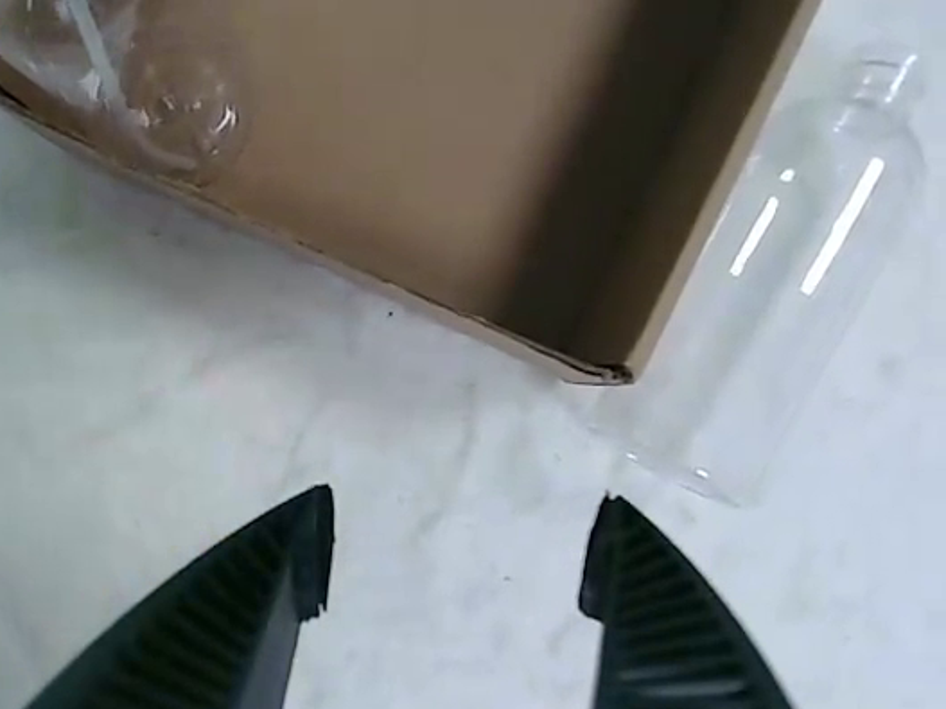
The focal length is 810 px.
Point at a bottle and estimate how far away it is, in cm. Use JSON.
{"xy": [821, 205], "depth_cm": 23.2}
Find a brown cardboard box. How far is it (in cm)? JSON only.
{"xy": [521, 166], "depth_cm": 23.0}
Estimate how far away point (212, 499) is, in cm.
23.1
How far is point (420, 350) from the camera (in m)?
0.232
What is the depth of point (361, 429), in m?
0.232
